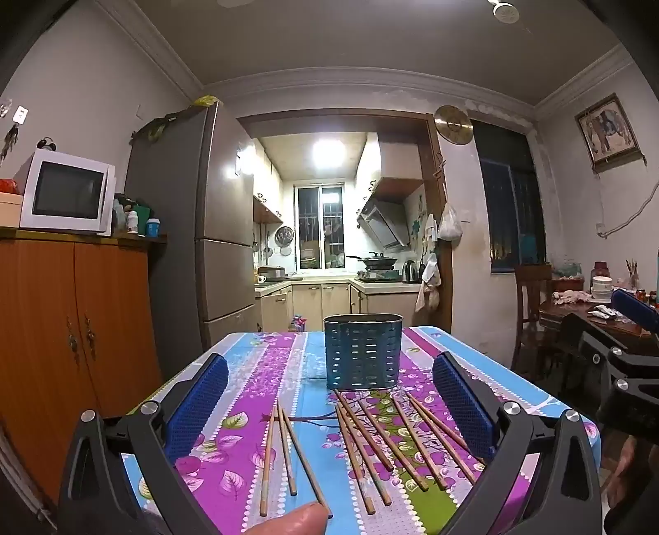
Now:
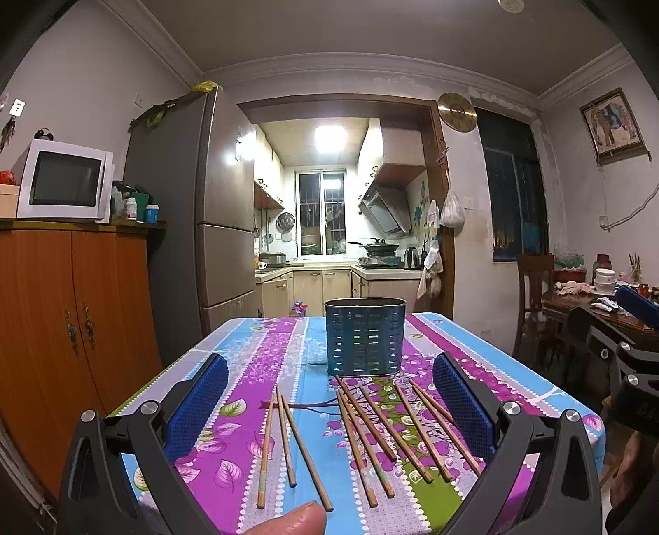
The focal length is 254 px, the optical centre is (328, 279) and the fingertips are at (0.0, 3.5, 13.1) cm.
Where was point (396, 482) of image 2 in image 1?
[393, 491]
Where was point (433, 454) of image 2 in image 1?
[429, 463]
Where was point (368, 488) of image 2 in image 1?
[365, 496]
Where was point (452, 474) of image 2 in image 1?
[447, 482]
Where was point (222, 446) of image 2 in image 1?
[225, 457]
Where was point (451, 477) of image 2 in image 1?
[446, 485]
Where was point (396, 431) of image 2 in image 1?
[393, 442]
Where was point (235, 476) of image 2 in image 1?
[238, 486]
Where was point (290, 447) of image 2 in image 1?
[291, 457]
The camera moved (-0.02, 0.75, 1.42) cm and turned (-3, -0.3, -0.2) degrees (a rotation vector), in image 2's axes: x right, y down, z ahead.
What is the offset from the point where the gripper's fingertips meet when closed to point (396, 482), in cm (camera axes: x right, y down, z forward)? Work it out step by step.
Match in image 1: (393, 491)
Lens distortion: too large to triangulate
Depth by eye ≈ 19.9 cm
Right of the camera ≈ 7.2 cm
Down from the camera ≈ 21.6 cm
From the fingertips = (right, down, depth) - fingertips = (7.2, 21.6, 19.9) - (0.0, 3.5, 13.1) = (7.2, 18.1, 6.8) cm
Would closing now pinch that exact spot? no
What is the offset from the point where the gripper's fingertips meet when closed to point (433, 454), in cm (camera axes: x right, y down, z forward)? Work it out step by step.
Match in image 1: (429, 463)
Lens distortion: too large to triangulate
Depth by eye ≈ 22.8 cm
Right of the camera ≈ 12.4 cm
Down from the camera ≈ 20.5 cm
From the fingertips = (right, down, depth) - fingertips = (12.4, 20.5, 22.8) - (0.0, 3.5, 13.1) = (12.4, 17.0, 9.7) cm
Would closing now pinch that exact spot? no
